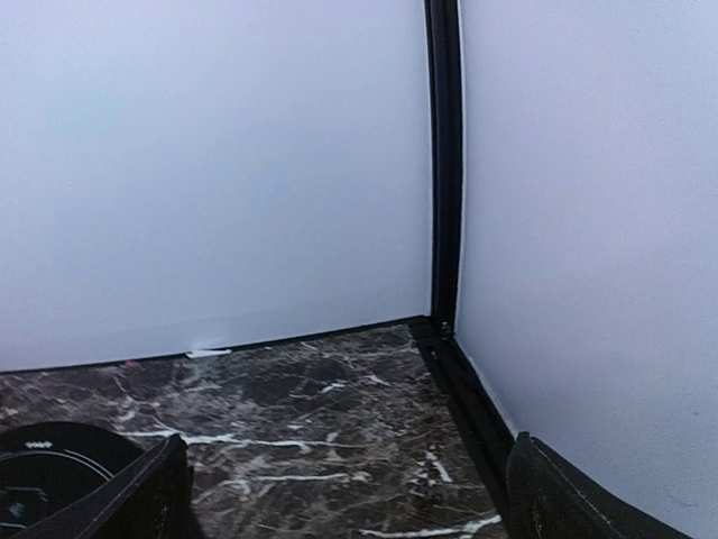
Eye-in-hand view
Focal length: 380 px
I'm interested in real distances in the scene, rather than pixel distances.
The segment joining the spot at 472,309 and the spot at 193,158 has a length of 38 cm.
Depth-wise, of the spot at 478,124 and the spot at 467,208, the nearer is the spot at 478,124.
The camera depth at the spot at 563,261 is 27 cm.
The spot at 482,238 is at a depth of 41 cm.
The estimated depth of the spot at 472,309 from the camera is 46 cm.
Measured point to point, the spot at 478,124 and the spot at 563,261 are 18 cm apart.
